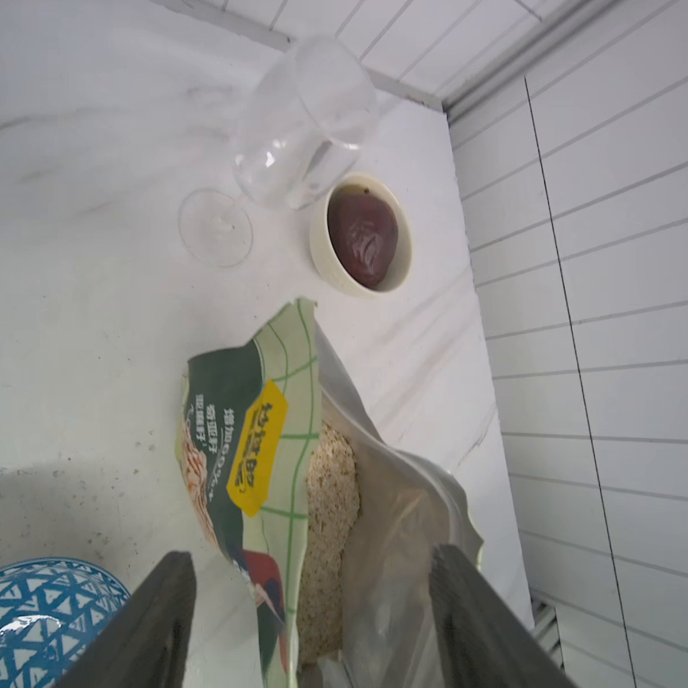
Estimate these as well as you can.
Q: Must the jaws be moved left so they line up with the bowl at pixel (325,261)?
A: No.
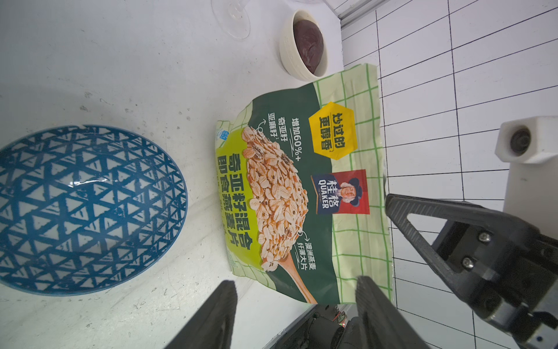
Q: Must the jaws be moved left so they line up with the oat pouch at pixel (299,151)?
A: No.
